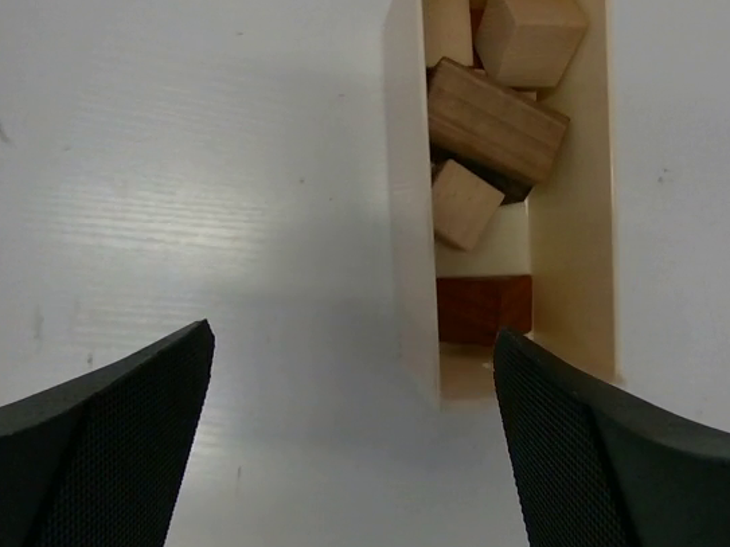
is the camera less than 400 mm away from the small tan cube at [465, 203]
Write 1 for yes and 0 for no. 1
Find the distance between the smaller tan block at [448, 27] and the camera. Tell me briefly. Approximately 216 mm.
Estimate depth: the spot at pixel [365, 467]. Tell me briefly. Depth: 260 mm.
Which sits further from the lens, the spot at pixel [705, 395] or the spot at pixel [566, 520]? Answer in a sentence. I'd go with the spot at pixel [705, 395].
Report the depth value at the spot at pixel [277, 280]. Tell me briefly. Roughly 249 mm from the viewpoint.
